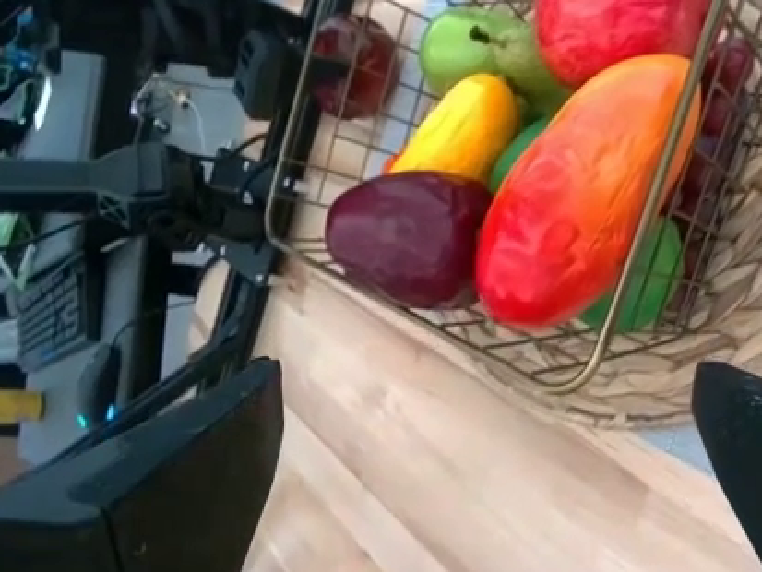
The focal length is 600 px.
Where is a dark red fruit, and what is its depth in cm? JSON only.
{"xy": [355, 43], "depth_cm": 51.2}
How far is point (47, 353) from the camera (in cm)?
101.4
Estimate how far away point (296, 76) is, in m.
0.448
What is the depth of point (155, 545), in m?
0.066
